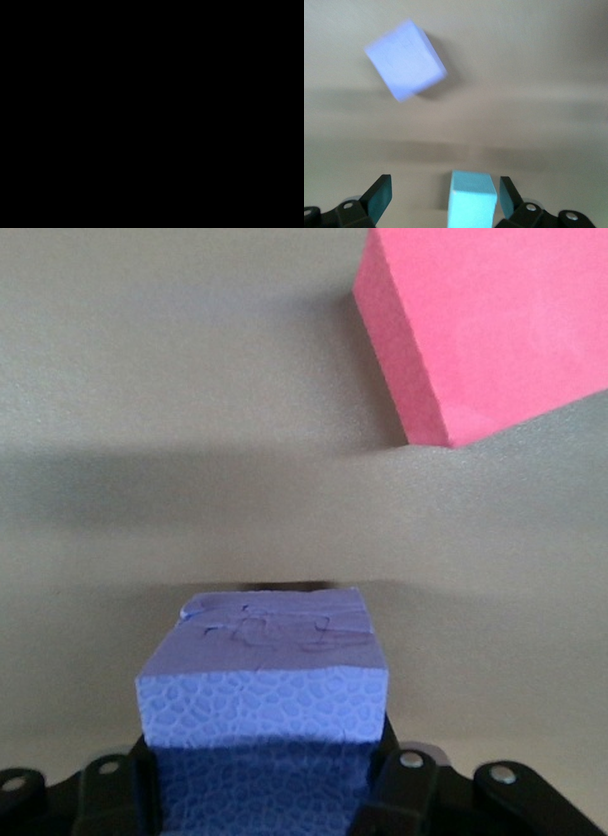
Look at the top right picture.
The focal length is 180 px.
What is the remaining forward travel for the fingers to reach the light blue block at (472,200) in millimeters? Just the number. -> 66
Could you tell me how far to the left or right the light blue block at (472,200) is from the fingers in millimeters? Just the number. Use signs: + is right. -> 30
